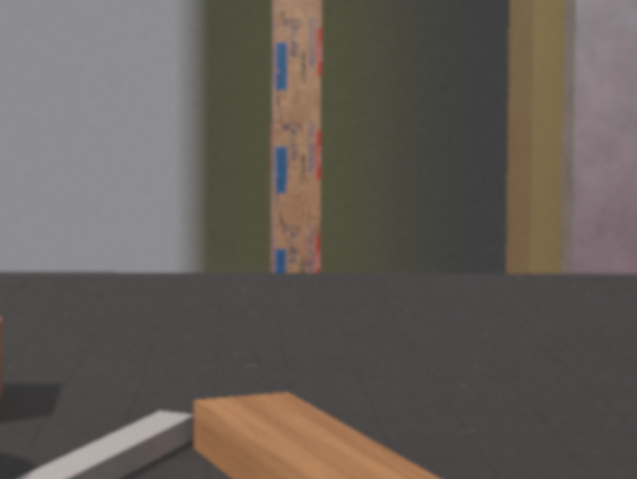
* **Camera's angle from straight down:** 83 deg
